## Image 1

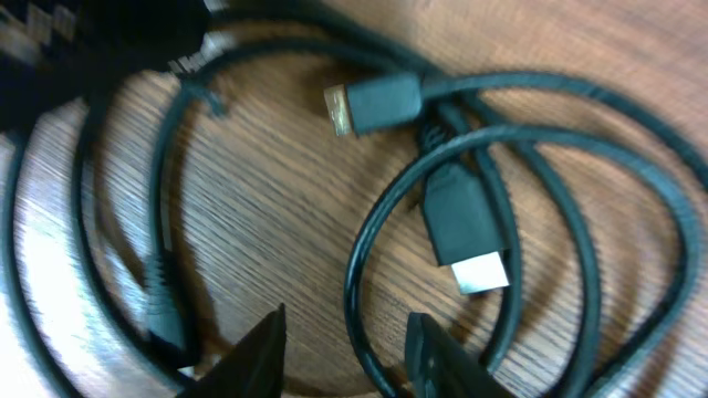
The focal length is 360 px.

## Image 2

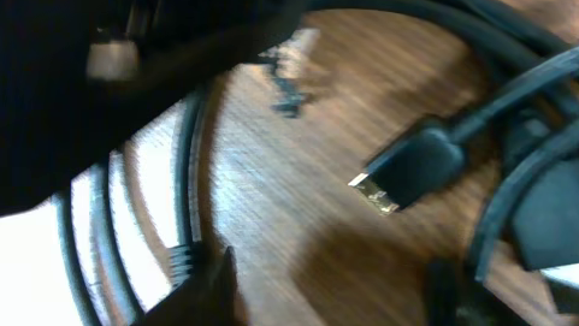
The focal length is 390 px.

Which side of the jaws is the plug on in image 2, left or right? right
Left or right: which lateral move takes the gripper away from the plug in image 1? left
